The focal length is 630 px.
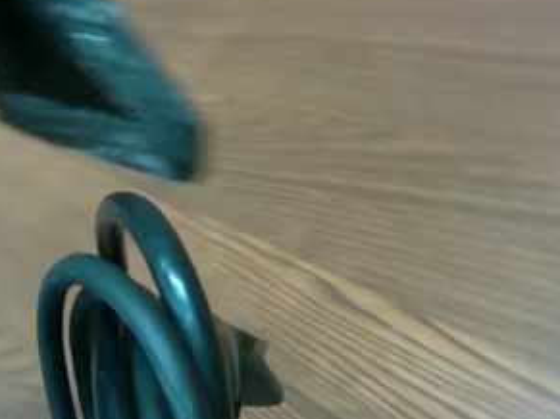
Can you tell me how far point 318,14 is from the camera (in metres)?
0.617

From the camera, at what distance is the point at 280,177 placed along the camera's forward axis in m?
0.476

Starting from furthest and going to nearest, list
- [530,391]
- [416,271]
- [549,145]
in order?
[549,145] > [416,271] > [530,391]

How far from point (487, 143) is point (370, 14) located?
0.213 metres

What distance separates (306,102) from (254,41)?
13.7 centimetres

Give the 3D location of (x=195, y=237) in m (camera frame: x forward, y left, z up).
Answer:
(0.467, 0.064, -0.021)

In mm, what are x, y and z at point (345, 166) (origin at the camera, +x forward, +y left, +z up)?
(456, -45, 30)

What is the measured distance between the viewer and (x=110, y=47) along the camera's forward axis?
4.49 inches

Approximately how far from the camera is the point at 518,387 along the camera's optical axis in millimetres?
305

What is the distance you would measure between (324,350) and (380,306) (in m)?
0.041

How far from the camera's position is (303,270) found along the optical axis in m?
0.406

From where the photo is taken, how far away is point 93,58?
119mm

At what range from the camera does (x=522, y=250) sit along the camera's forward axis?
0.356 metres

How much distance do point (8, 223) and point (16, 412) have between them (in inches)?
9.09

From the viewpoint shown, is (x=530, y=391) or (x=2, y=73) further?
(x=530, y=391)

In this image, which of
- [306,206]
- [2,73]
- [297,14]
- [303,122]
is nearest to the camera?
[2,73]

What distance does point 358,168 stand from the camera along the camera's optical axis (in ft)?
1.475

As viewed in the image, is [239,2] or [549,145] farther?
[239,2]

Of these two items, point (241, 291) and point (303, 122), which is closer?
point (241, 291)

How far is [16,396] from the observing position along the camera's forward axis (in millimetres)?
427

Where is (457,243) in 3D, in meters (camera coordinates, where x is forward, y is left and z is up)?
(0.375, -0.101, -0.020)

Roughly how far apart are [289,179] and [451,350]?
0.188m

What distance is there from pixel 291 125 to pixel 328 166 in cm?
6.7
